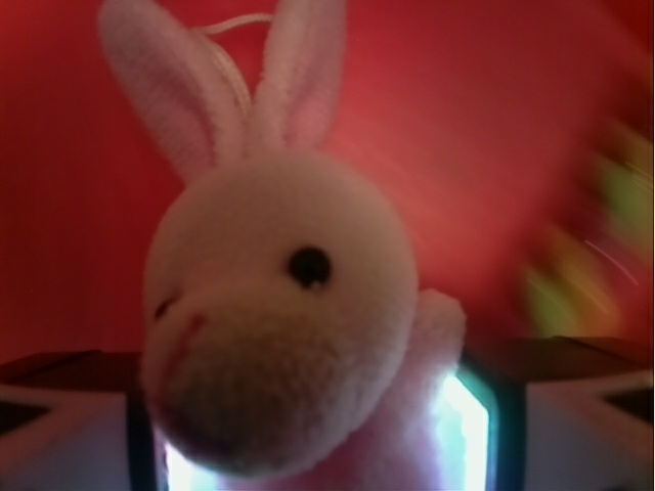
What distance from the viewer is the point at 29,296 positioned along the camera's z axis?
0.358ft

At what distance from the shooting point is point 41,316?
11.0cm

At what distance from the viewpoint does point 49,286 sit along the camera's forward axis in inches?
4.30

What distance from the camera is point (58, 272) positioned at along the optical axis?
109mm

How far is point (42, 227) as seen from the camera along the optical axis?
0.107 m

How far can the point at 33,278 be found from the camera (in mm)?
109

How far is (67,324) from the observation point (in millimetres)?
111
